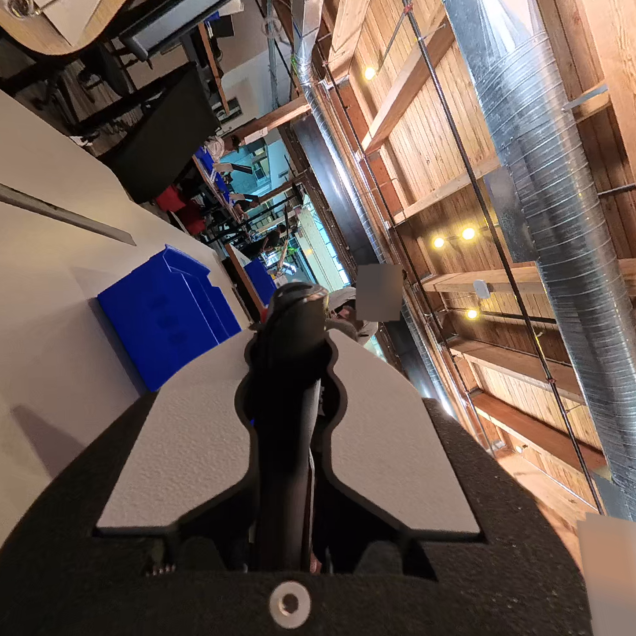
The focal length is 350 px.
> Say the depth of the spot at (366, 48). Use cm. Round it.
541 centimetres
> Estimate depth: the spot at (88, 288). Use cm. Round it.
38 centimetres
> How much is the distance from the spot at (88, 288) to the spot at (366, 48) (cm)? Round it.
625 centimetres
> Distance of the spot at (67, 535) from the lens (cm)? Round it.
5 centimetres
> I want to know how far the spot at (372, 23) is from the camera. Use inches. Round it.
198 inches
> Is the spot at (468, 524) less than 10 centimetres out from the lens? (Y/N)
Y
